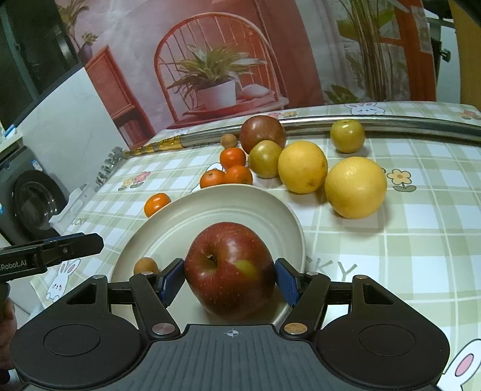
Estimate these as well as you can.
* **width of the red apple @ (229, 270) in scene:** 5.0 centimeters
* **closest between the yellow lemon @ (356, 183) and the red apple @ (229, 270):** the red apple
* **depth of the plate @ (164, 238):** 25.5 centimeters
